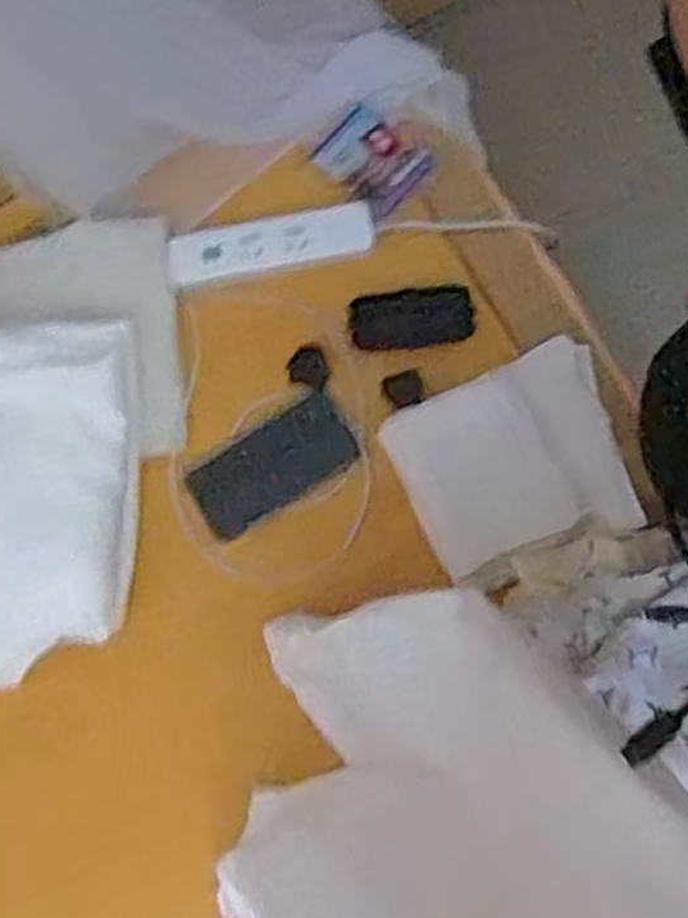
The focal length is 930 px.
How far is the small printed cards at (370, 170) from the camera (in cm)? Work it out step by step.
Edges: (335, 124), (410, 194)
Physical span ≈ 9.6 cm
Span in the image = √((410 − 335)² + (194 − 124)²) = 103 px
Distance from the camera = focal length × physical span / span in the image = 930 × 9.6 / 103 = 86.7 cm
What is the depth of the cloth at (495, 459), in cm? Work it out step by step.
Edges: (407, 495), (612, 425)
Physical span ≈ 18.4 cm
Span in the image = √((612 − 407)² + (495 − 425)²) = 217 px
Distance from the camera = focal length × physical span / span in the image = 930 × 18.4 / 217 = 78.9 cm
